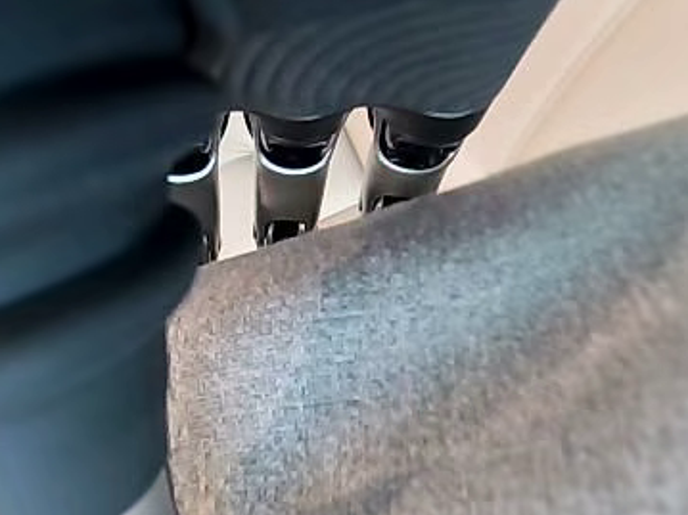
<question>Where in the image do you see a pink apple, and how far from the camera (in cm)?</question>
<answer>no pink apple visible</answer>
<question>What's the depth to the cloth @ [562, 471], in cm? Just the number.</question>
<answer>9.5</answer>
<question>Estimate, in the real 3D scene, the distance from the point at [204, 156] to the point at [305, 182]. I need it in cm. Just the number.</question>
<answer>3.6</answer>
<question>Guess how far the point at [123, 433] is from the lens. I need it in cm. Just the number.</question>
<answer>6.3</answer>
